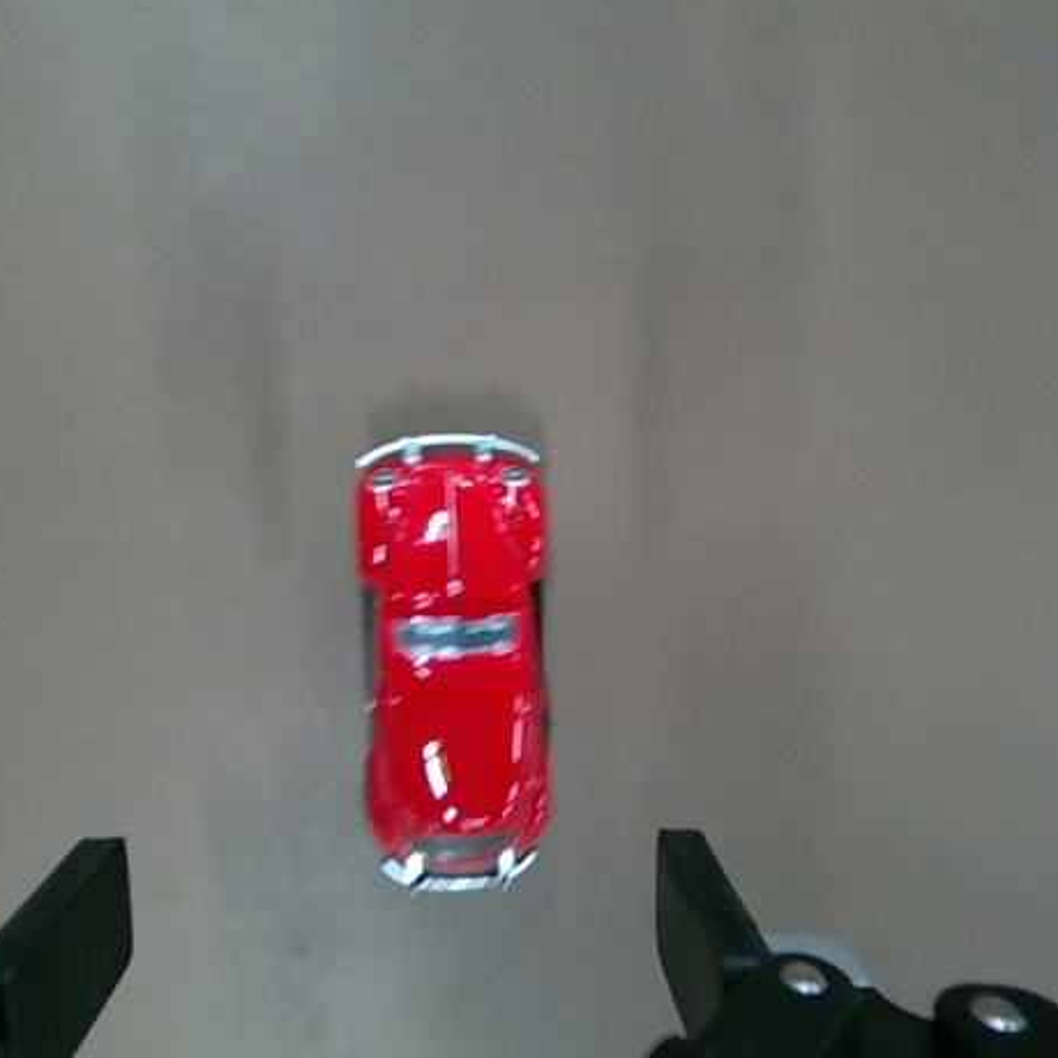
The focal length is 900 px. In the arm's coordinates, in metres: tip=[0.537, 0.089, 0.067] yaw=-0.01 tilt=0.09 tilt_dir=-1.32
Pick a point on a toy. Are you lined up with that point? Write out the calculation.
Toy: at (455, 671)
Where the gripper would land: (404, 756)
Error right in the image ≈ 0.012 m
Error up in the image ≈ 0.020 m
Image right, in the arm's axes = (cos(yaw), sin(yaw)) = (cos(-0.01), sin(-0.01)) = (1.000, -0.010)
Image up, in the arm's axes = (-sin(yaw), cos(yaw)) = (0.010, 1.000)
Move = error right × image right + error up × image up = 0.012 × (1.000, -0.010) + 0.020 × (0.010, 1.000) = (0.012, 0.020) m
New position = tip + move = (0.537, 0.089) + (0.012, 0.020) = (0.549, 0.109) m
Distance to move = √(0.012² + 0.020²) = 0.023 m
Lined up (within 0.02 m)? 0.023 ≥ 0.02, so no
